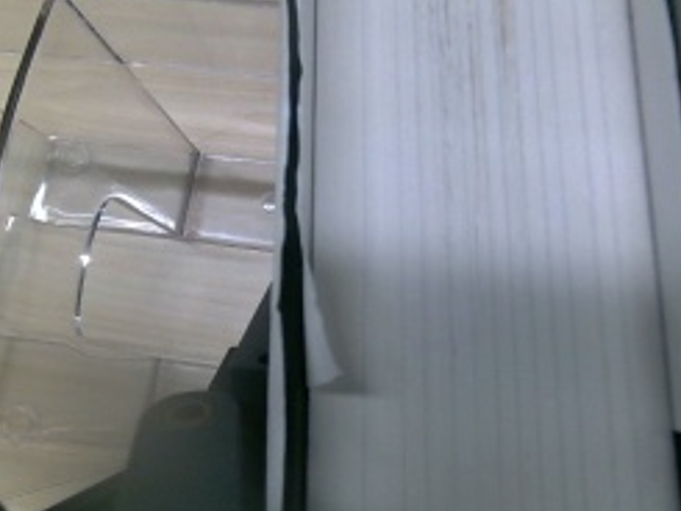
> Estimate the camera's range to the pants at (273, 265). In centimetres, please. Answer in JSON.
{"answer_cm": null}
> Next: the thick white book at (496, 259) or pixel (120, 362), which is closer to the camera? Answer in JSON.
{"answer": "thick white book at (496, 259)"}
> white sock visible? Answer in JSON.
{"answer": false}
